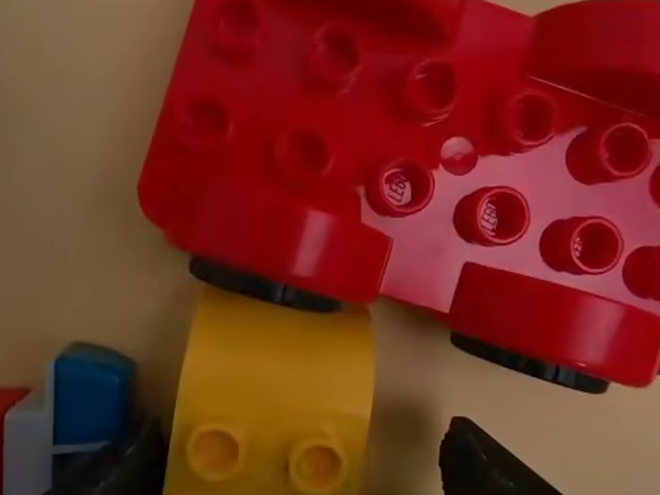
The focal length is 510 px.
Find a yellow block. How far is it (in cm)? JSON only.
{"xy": [260, 447], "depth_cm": 7.9}
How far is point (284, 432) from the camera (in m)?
0.079
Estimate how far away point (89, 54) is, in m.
0.101
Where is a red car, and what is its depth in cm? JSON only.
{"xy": [457, 156], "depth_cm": 8.2}
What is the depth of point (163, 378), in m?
0.104
